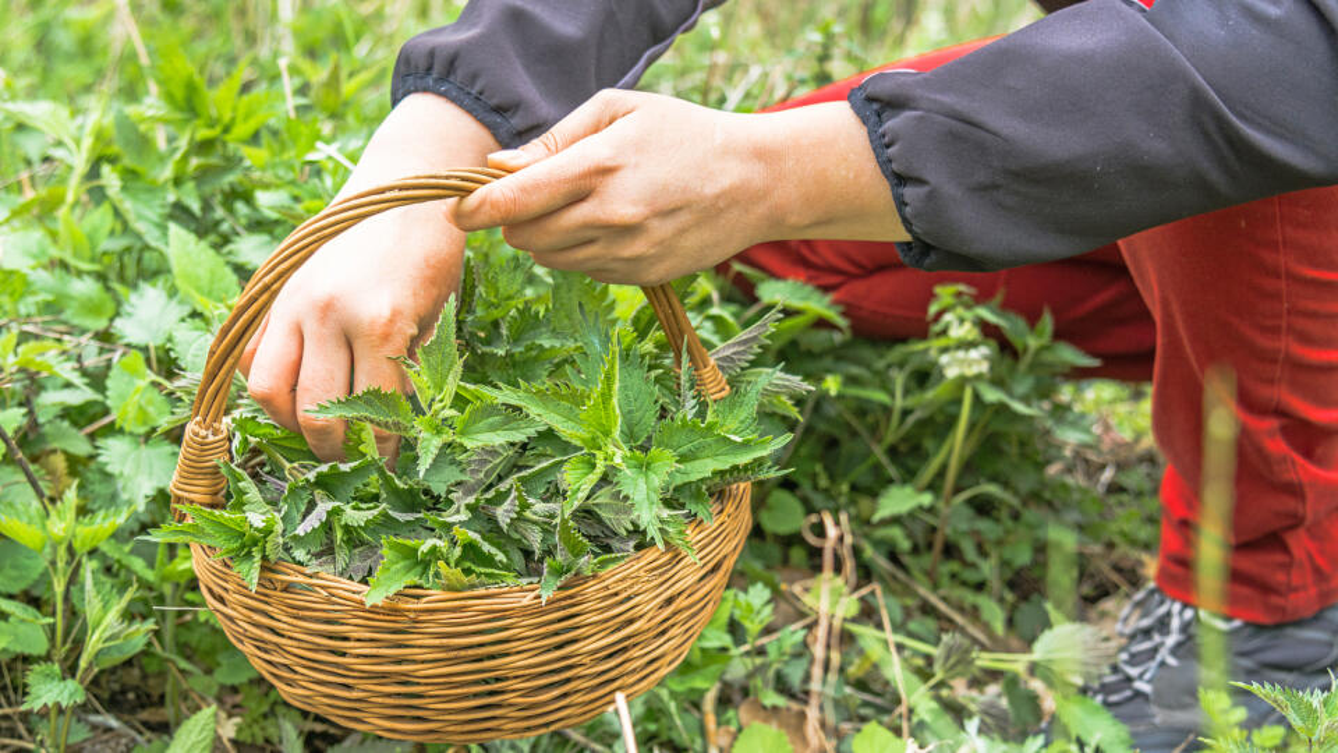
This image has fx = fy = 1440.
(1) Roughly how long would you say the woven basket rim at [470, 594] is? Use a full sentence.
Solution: The longest side of the woven basket rim at [470, 594] is approximately 223 mm.
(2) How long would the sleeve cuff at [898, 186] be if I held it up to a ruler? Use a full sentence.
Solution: In real life, the sleeve cuff at [898, 186] is about 85 mm long.
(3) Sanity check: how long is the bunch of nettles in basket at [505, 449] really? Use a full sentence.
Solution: At full length, the bunch of nettles in basket at [505, 449] measures close to 285 mm.
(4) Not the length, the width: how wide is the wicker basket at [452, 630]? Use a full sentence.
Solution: In reality, the wicker basket at [452, 630] is 217 mm wide.
